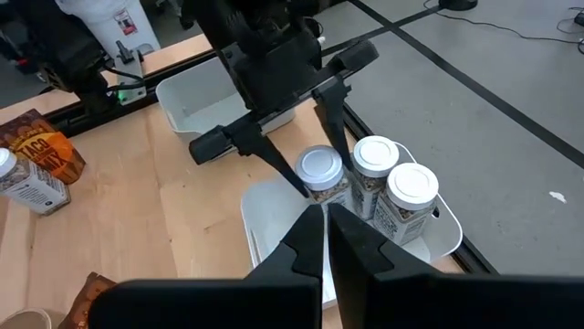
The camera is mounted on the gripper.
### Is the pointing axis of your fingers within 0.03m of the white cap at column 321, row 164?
no

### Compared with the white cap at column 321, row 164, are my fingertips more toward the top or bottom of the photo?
bottom

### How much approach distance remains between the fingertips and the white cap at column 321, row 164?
about 16.3cm

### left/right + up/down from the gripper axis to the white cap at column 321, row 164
right by 1.5cm, then down by 4.0cm

